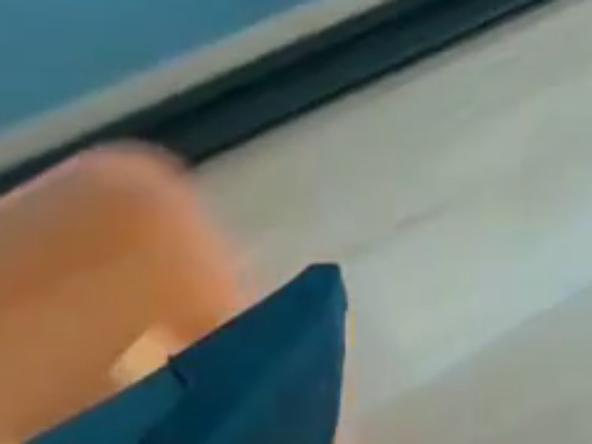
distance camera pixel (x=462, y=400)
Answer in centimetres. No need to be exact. About 26 centimetres.
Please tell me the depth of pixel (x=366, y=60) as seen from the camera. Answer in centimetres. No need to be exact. About 28 centimetres.
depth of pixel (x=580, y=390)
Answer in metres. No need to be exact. About 0.26 metres.
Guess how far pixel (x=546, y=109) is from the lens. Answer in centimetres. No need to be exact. About 28 centimetres.
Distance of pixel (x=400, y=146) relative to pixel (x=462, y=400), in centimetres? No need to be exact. About 9 centimetres.
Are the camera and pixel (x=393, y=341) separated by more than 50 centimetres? No.
